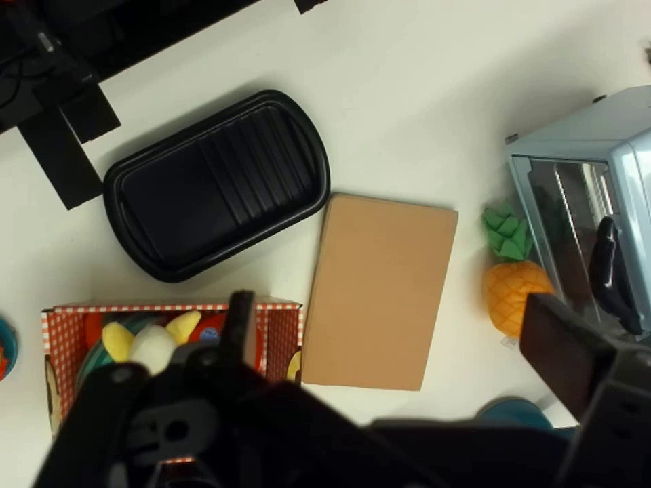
Question: Camera-to-banana plush toy located at [152, 348] range?
Answer: Somewhere near 45.7 centimetres.

Question: What is the distance between the camera and the surface at [628, 140]?
Answer: Approximately 48.5 centimetres.

Question: For this image, is the camera closer to the surface at [568, 389] or not, when compared with the surface at [143, 56]? True or false?
Answer: True.

Question: depth of the surface at [215, 177]
Answer: Looks like 58.2 centimetres.

Question: What distance is the surface at [503, 311] from the camera at?
Answer: The depth is 64.1 centimetres.

Question: Would you say the surface at [48, 368] sits under 70 centimetres away from the camera? True or false?
Answer: True.

Question: So how far away from us is the surface at [55, 116] in this picture?
Answer: Looks like 53.3 centimetres.

Question: how far apart the surface at [55, 116] and the banana plush toy located at [152, 348]
Answer: I'd say 28.6 centimetres.

